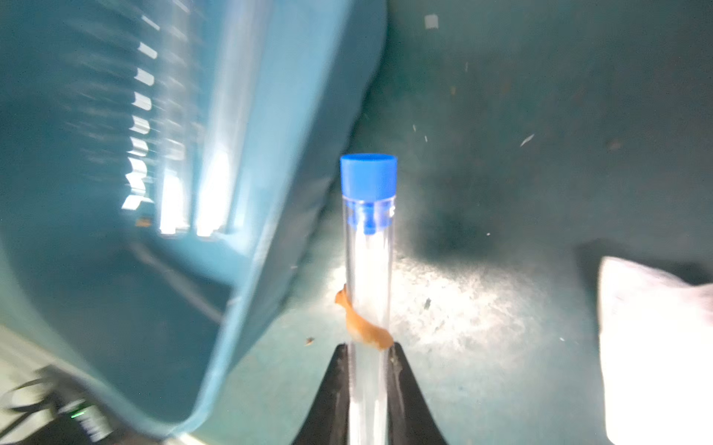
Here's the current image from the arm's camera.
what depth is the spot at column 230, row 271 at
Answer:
Its depth is about 17.9 centimeters.
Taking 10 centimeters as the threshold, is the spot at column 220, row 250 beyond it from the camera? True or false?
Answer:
True.
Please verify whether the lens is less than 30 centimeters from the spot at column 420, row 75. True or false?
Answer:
True.
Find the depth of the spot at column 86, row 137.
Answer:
That's 15.3 centimeters.
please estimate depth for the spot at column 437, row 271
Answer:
The spot at column 437, row 271 sits about 13.4 centimeters away.
